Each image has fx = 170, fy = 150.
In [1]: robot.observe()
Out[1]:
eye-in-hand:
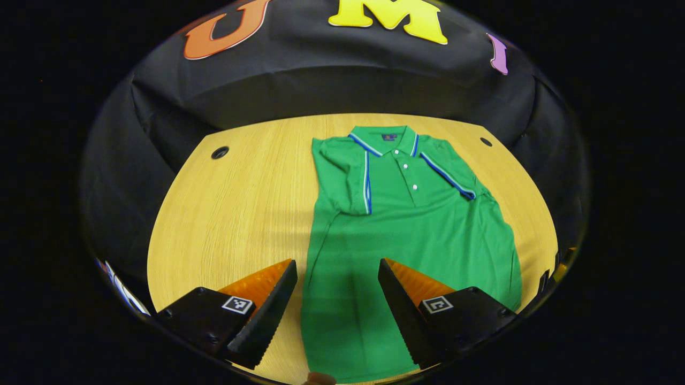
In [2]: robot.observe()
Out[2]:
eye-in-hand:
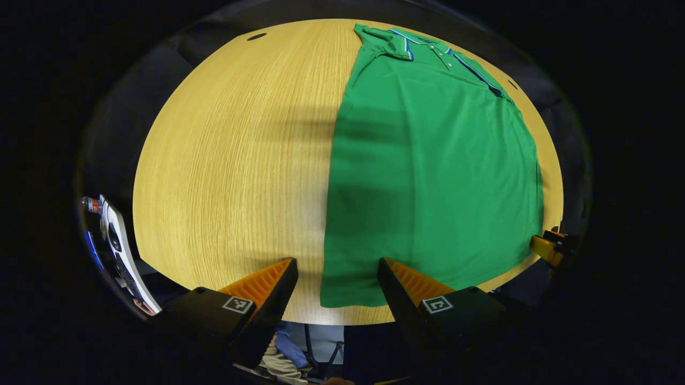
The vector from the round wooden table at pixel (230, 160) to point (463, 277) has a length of 29.1 cm.
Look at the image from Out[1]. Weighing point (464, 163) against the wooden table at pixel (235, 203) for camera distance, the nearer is the wooden table at pixel (235, 203).
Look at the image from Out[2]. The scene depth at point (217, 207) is 14.0 cm.
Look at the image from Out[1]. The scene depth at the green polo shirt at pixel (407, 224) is 22.6 cm.
